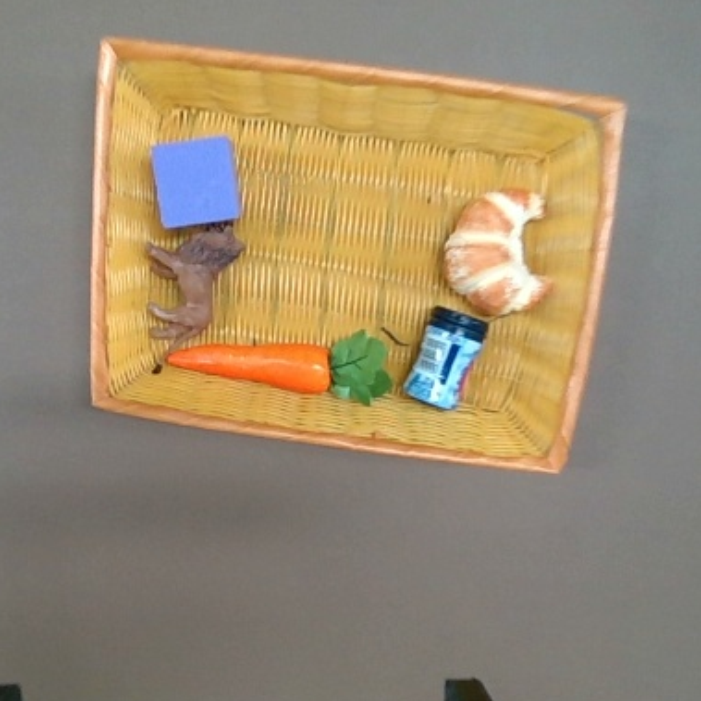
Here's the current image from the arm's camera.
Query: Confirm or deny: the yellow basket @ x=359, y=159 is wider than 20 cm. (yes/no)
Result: Yes
